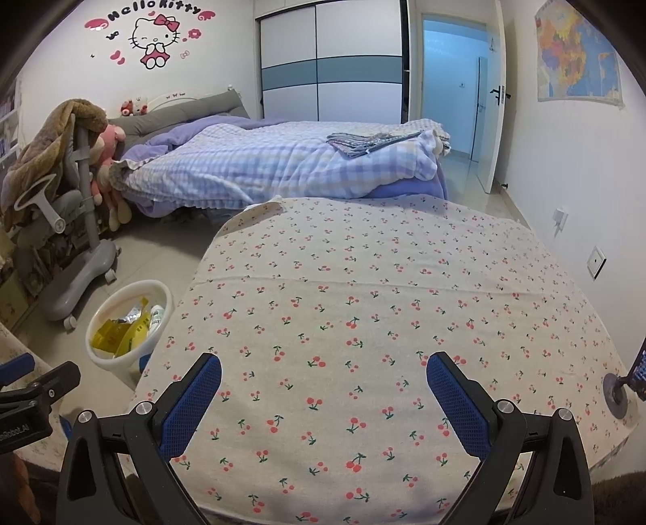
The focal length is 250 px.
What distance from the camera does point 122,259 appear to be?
3.268 feet

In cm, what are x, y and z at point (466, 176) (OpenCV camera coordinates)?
(149.7, -114.5, 216.1)

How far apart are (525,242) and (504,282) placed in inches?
8.58

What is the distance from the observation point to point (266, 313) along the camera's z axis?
0.294m

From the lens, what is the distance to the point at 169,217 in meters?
1.239

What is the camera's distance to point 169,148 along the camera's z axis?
1099mm

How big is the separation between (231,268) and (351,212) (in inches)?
10.69

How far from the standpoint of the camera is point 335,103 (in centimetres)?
203.8

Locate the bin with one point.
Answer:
(105,355)

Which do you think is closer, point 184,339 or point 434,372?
point 434,372

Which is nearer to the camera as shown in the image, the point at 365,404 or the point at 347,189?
the point at 365,404

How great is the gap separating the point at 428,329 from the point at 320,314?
12.7cm

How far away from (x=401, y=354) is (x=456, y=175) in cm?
254.4

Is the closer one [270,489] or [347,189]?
[270,489]

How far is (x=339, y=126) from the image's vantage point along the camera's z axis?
1.267m

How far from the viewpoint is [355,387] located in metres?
0.218

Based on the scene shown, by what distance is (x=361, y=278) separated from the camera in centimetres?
34.2

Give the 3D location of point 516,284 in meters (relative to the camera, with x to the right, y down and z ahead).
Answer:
(0.320, 0.000, 0.327)
